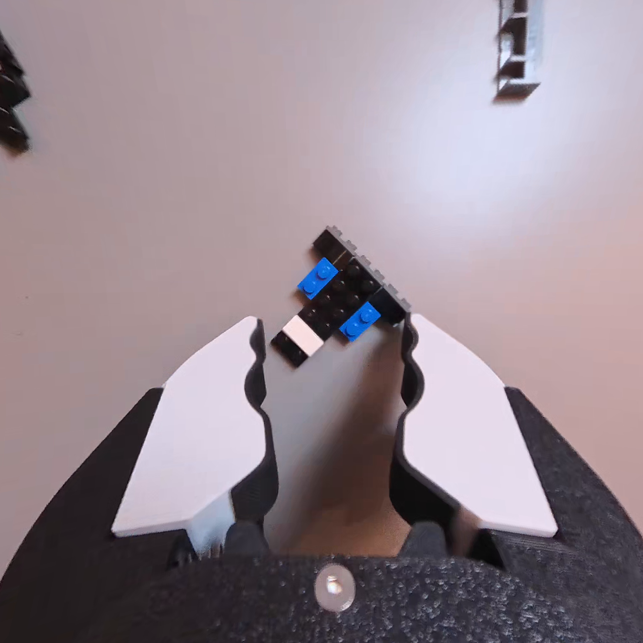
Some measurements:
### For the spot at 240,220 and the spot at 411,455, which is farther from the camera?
The spot at 240,220

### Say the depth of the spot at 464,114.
Approx. 14.5 cm

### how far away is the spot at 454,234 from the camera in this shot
Approx. 14.7 cm

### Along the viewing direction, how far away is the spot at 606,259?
Approx. 14.6 cm

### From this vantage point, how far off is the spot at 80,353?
Approx. 15.4 cm

